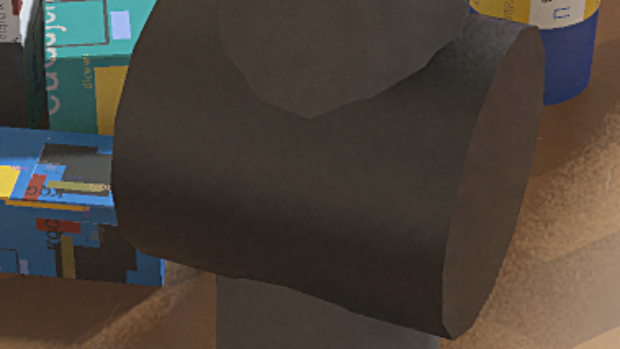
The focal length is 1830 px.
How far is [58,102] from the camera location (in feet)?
2.400

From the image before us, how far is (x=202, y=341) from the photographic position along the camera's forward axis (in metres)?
0.685

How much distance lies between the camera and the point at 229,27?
1.568ft

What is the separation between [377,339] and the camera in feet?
1.699
